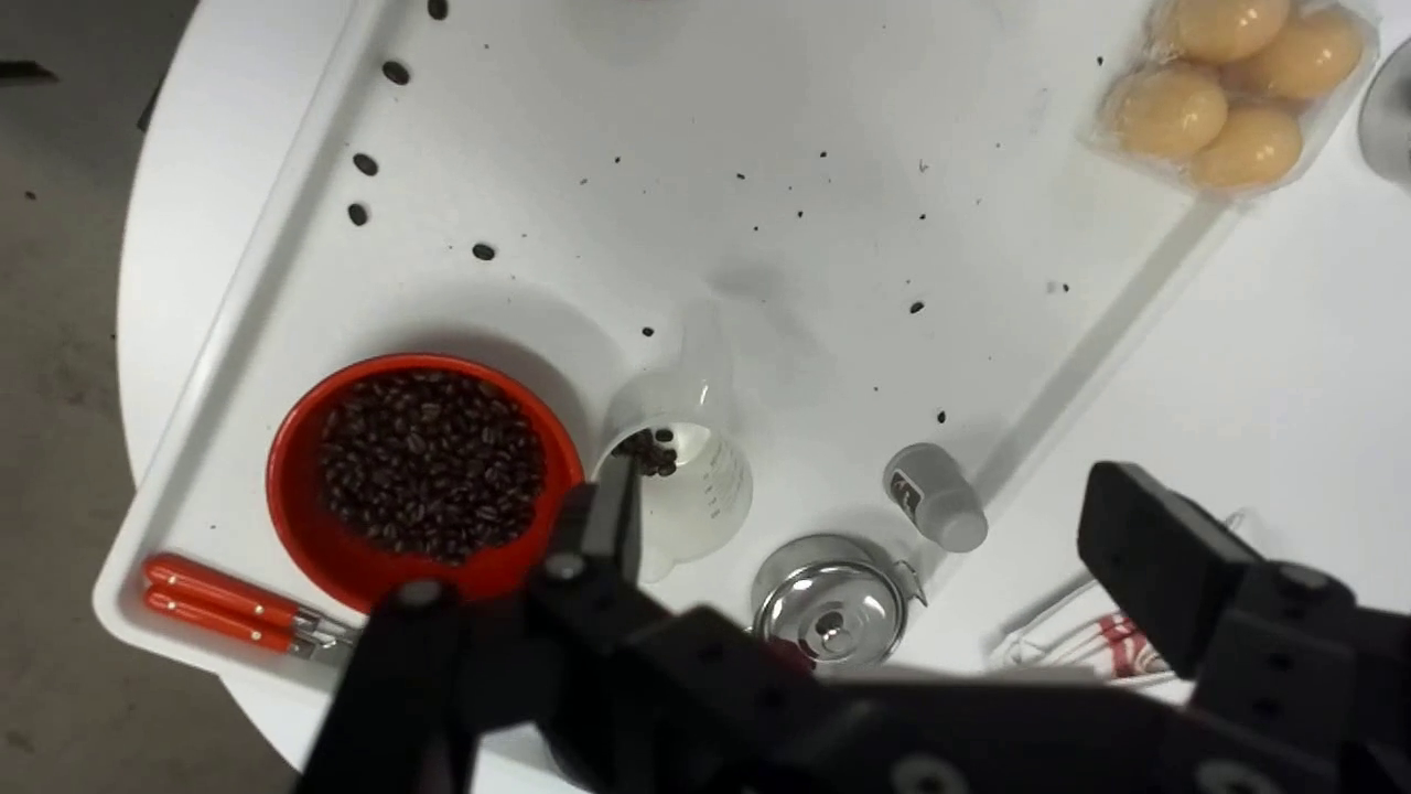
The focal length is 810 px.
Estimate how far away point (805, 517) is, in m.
0.52
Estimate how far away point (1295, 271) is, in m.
0.50
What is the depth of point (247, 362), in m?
0.44
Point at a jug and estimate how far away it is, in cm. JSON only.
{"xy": [689, 502], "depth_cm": 49.9}
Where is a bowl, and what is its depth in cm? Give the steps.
Position in the image: (288, 485)
Edge pixels: (267, 500), (577, 456)
Span in the image = sqrt((577 - 267)**2 + (500 - 456)**2) = 313 px
Actual span ~ 15.7 cm
Depth = focal length * actual span / span in the image = 810 * 15.7 / 313 = 40.6 cm
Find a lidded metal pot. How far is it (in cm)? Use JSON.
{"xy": [827, 607], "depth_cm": 49.2}
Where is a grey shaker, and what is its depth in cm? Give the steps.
Position in the image: (934, 497)
Edge pixels: (898, 452), (979, 544)
Span in the image = sqrt((979 - 898)**2 + (544 - 452)**2) = 123 px
Actual span ~ 7.5 cm
Depth = focal length * actual span / span in the image = 810 * 7.5 / 123 = 49.4 cm
